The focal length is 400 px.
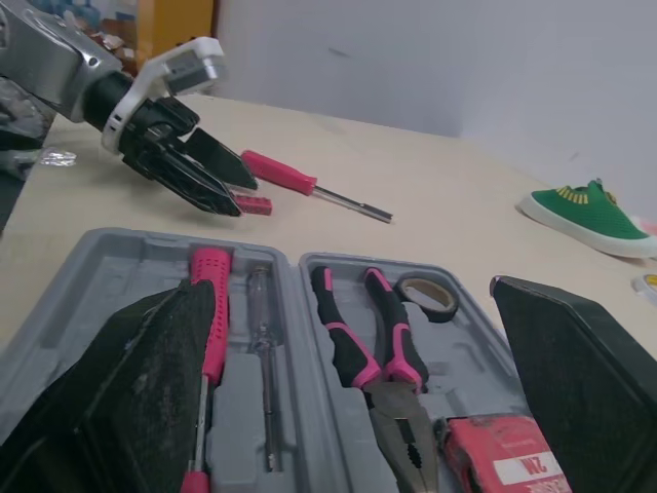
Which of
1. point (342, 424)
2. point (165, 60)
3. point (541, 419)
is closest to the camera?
point (541, 419)

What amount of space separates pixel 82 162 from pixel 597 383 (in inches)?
15.99

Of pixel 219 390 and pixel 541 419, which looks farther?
pixel 219 390

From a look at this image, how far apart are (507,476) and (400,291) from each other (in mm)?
139

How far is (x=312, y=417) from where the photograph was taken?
171mm

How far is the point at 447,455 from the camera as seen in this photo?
0.598 feet

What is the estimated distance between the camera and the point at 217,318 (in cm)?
20.8

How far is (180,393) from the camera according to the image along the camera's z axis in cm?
7.3

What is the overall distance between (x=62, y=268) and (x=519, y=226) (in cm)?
50.7

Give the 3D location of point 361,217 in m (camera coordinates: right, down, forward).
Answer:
(0.033, -0.028, 0.415)

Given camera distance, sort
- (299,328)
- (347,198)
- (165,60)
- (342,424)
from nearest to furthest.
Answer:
(342,424)
(299,328)
(165,60)
(347,198)

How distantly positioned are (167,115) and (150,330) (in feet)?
0.939

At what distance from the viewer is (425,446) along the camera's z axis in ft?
0.576

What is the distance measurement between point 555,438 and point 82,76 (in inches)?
14.21

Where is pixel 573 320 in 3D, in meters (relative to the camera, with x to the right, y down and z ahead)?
(0.042, 0.013, 0.069)

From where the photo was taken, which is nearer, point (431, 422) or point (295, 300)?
point (431, 422)

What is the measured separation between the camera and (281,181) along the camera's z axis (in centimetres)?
42.9

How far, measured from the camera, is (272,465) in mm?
154

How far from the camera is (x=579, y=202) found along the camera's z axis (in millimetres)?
535

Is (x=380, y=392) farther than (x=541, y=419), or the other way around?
(x=380, y=392)

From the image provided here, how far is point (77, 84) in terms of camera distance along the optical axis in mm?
305

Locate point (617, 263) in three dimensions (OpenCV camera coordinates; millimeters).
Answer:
(360, 24, 501)

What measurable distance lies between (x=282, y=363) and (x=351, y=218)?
22.9 cm
